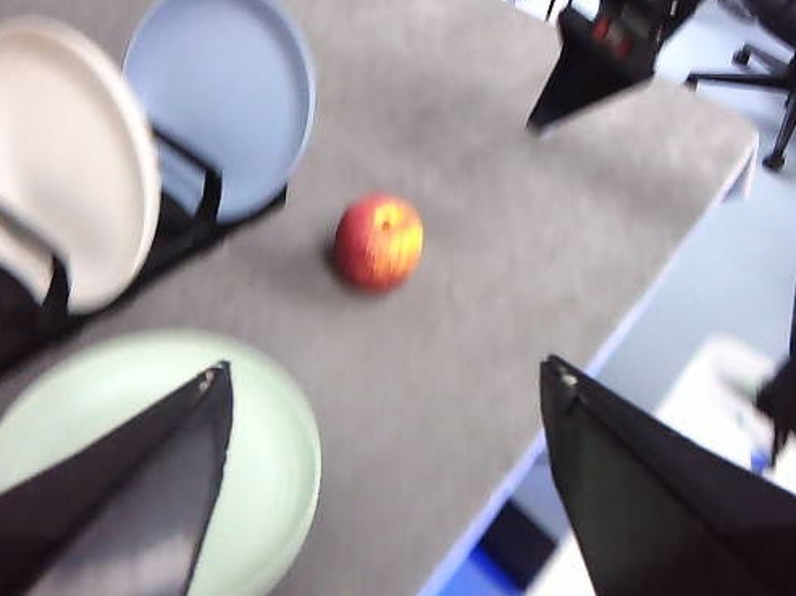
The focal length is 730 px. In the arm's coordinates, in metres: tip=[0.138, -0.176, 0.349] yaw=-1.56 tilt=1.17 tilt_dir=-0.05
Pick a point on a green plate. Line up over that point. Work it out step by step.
Green plate: pixel (265, 446)
Going straight down, the gripper lands: below the image
Gap right in the image ≈ -0.032 m
Gap up in the image ≈ 0.177 m
Image right, in the arm's axes = (cos(yaw), sin(yaw)) = (cos(-1.56), sin(-1.56)) = (0.011, -1.000)
Image up, in the arm's axes = (-sin(yaw), cos(yaw)) = (1.000, 0.011)
Move = gap right · image right + gap up · image up = -0.032 · (0.011, -1.000) + 0.177 · (1.000, 0.011) = (0.177, 0.034) m
Target = tip + move = (0.138, -0.176) + (0.177, 0.034) = (0.315, -0.142) m
Length of the move = √(0.177² + 0.034²) = 0.180 m
Lined up before moving (within 0.02 m)? 0.180 ≥ 0.02, so no
